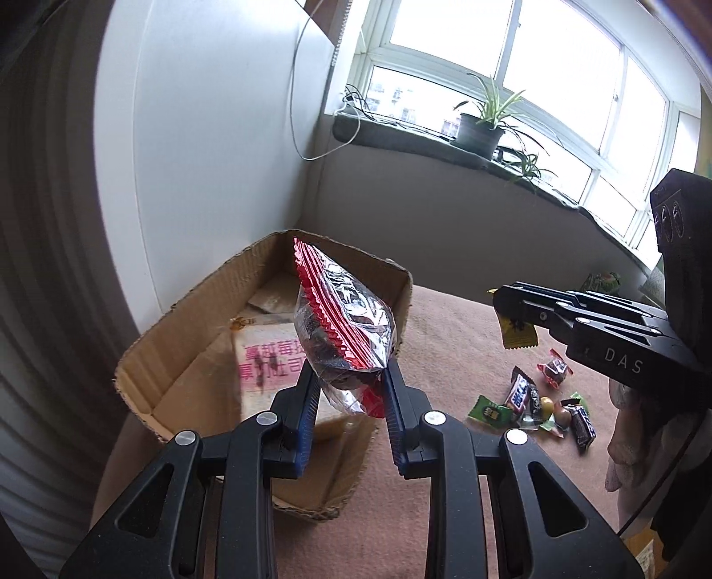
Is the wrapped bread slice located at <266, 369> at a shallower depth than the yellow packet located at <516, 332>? no
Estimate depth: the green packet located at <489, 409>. It's 23.3 cm away.
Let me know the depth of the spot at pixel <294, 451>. Maybe 6.9 cm.
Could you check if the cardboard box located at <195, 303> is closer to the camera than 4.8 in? no
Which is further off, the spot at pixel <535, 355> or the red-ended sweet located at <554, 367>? The spot at pixel <535, 355> is deeper.
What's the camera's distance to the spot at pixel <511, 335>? It's about 15.0 cm away.
